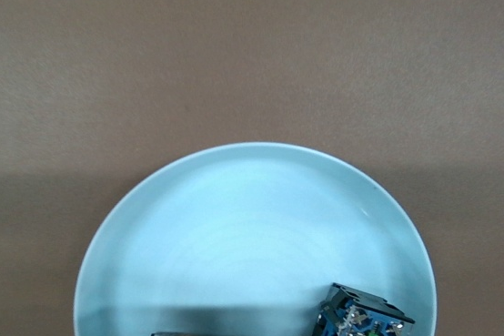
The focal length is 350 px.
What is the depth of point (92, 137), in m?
0.181
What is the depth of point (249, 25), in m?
0.171
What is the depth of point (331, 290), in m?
0.192
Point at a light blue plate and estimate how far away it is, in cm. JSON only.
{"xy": [229, 244], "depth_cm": 19.0}
